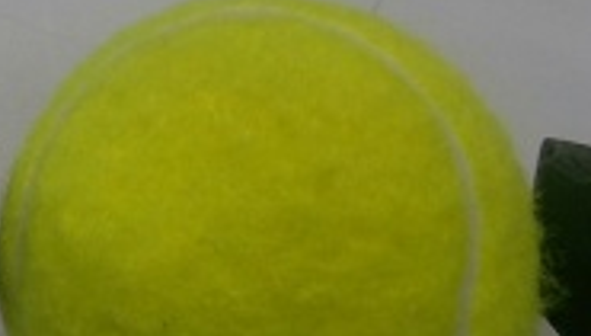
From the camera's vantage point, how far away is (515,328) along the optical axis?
7.8 cm

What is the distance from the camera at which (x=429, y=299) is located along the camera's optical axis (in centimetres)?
7.2

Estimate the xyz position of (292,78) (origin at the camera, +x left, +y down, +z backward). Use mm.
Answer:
(1, -10, -75)

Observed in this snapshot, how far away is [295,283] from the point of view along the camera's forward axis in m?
0.069

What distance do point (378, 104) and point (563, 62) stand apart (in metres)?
0.107

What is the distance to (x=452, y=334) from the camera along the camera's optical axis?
0.072 m

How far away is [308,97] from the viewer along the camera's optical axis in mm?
74

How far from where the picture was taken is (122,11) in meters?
0.162

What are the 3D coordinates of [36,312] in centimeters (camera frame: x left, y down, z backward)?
(2.9, 1.6, -7.5)

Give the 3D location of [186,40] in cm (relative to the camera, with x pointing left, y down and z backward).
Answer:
(1.3, -1.5, -7.9)

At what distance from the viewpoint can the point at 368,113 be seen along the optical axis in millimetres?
74

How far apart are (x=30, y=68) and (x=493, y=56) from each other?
10.5cm

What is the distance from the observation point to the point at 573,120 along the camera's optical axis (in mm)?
158

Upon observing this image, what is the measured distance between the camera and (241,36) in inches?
3.10
